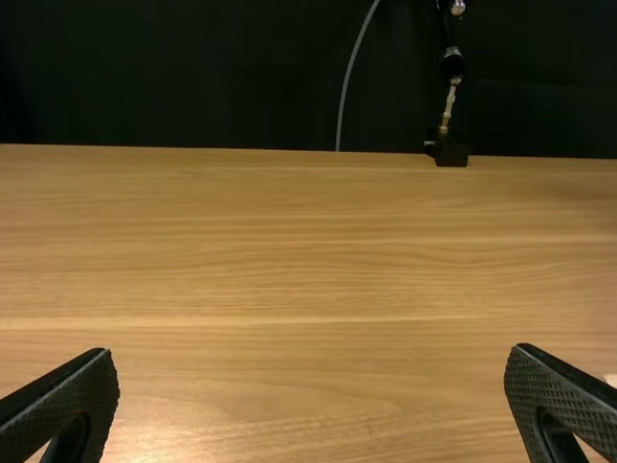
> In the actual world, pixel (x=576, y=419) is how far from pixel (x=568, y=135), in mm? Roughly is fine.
844
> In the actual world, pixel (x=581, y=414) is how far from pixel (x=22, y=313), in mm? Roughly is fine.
346
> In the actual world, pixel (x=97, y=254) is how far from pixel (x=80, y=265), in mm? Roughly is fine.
19
